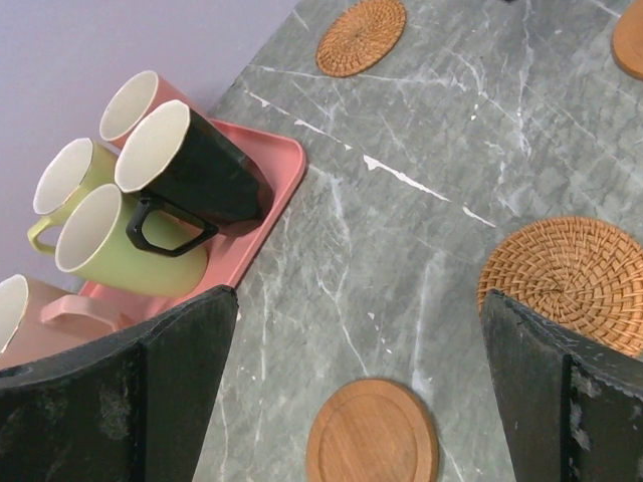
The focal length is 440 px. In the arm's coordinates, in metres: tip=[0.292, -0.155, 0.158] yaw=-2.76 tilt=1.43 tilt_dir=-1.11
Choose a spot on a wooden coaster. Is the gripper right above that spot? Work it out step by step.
Wooden coaster: at (373, 437)
Going straight down, the gripper lands at: (479, 378)
Offset right in the picture: about -0.068 m
Offset up in the picture: about -0.030 m
Picture right, in the arm's axes = (cos(yaw), sin(yaw)) = (cos(-2.76), sin(-2.76)) = (-0.928, -0.372)
Picture up, in the arm's axes = (-sin(yaw), cos(yaw)) = (0.372, -0.928)
Move = offset right * picture right + offset up * picture up = -0.068 * (-0.928, -0.372) + (-0.030) * (0.372, -0.928) = (0.052, 0.053) m
New position = tip + move = (0.292, -0.155) + (0.052, 0.053) = (0.344, -0.102) m
Distance to move = sqrt(0.052^2 + 0.053^2) = 0.074 m
Lined up (within 0.02 m)? 0.074 >= 0.02, so no
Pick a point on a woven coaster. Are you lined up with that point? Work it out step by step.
Woven coaster: at (568, 265)
Going straight down, the gripper lands at: (479, 378)
Offset right in the picture: about 0.063 m
Offset up in the picture: about 0.058 m
Picture right, in the arm's axes = (cos(yaw), sin(yaw)) = (cos(-2.76), sin(-2.76)) = (-0.928, -0.372)
Picture up, in the arm's axes = (-sin(yaw), cos(yaw)) = (0.372, -0.928)
Move = offset right * picture right + offset up * picture up = 0.063 * (-0.928, -0.372) + 0.058 * (0.372, -0.928) = (-0.037, -0.077) m
New position = tip + move = (0.292, -0.155) + (-0.037, -0.077) = (0.255, -0.232) m
Distance to move = sqrt((-0.037)^2 + (-0.077)^2) = 0.085 m
Lined up (within 0.02 m)? 0.085 >= 0.02, so no
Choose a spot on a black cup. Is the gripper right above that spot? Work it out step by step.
Black cup: at (195, 180)
Going straight down, the gripper lands at: (479, 378)
Offset right in the picture: about -0.176 m
Offset up in the picture: about 0.148 m
Picture right, in the arm's axes = (cos(yaw), sin(yaw)) = (cos(-2.76), sin(-2.76)) = (-0.928, -0.372)
Picture up, in the arm's axes = (-sin(yaw), cos(yaw)) = (0.372, -0.928)
Move = offset right * picture right + offset up * picture up = -0.176 * (-0.928, -0.372) + 0.148 * (0.372, -0.928) = (0.218, -0.072) m
New position = tip + move = (0.292, -0.155) + (0.218, -0.072) = (0.510, -0.227) m
Distance to move = sqrt(0.218^2 + (-0.072)^2) = 0.230 m
Lined up (within 0.02 m)? 0.230 >= 0.02, so no
